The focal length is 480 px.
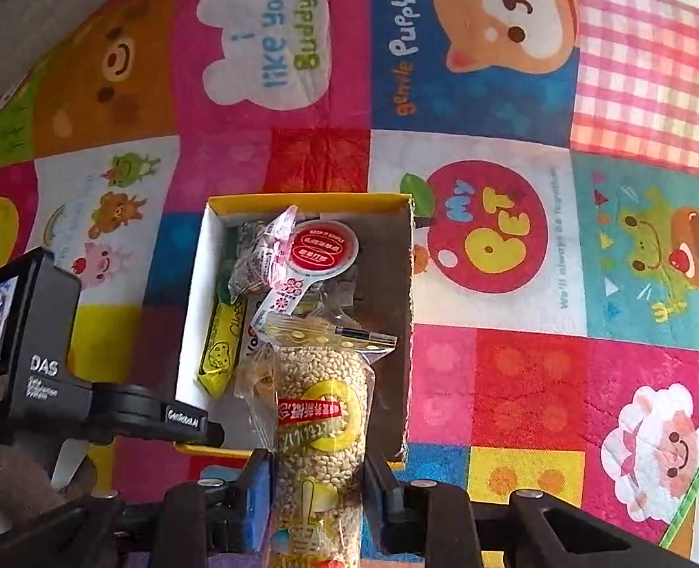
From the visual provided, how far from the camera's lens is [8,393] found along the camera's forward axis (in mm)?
162

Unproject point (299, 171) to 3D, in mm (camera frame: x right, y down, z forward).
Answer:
(-46, -109, 459)

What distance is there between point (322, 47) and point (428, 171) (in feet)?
0.504

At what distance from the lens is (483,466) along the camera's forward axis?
1.158ft

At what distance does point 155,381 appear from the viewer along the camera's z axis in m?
0.396

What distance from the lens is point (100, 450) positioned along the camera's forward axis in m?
0.375

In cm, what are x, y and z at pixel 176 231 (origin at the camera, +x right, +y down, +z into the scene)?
(-16.4, -5.3, 44.6)

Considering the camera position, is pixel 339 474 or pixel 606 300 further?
pixel 606 300

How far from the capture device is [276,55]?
42.9 cm

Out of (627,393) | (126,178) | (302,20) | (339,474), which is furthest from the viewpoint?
(126,178)

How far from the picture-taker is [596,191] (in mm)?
427

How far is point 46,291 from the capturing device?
0.614 ft

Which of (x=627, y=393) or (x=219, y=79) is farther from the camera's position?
(x=219, y=79)

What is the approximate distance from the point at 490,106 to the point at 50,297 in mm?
406

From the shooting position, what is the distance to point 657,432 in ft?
1.133

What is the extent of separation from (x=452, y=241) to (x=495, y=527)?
35.0cm

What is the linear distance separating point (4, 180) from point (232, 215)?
35.9cm
